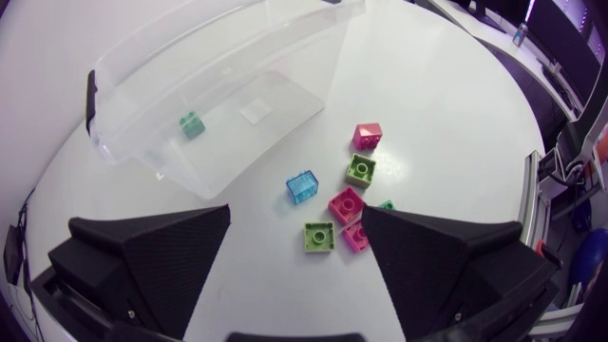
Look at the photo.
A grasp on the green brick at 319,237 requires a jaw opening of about three centimetres.
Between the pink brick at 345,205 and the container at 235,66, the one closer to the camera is the container.
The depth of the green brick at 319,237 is twenty-two centimetres.
